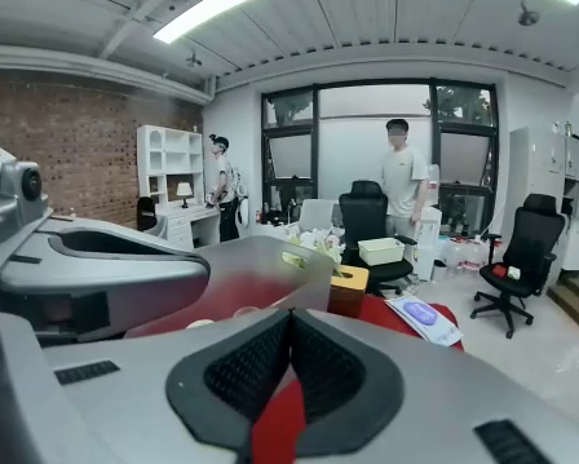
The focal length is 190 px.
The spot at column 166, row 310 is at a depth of 0.1 m.
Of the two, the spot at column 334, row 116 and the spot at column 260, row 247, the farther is the spot at column 334, row 116.
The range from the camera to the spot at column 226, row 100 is 2.8 m.
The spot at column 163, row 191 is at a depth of 2.4 m.
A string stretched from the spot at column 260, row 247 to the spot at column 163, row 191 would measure 2.7 m.
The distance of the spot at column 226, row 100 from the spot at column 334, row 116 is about 1.8 m.
